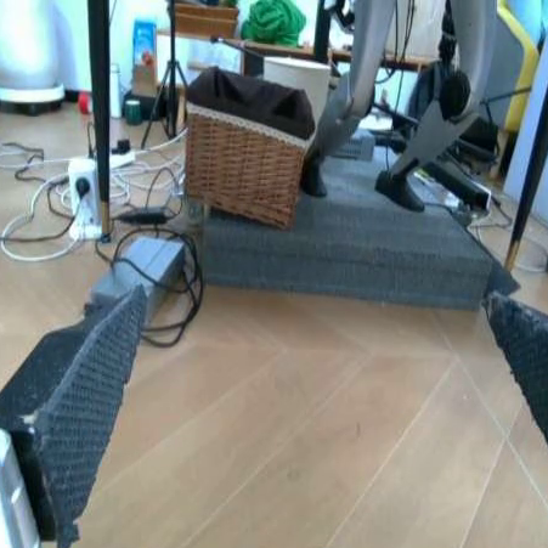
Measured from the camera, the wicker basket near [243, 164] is 0.986 metres away.
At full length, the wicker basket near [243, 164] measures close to 0.286 metres.
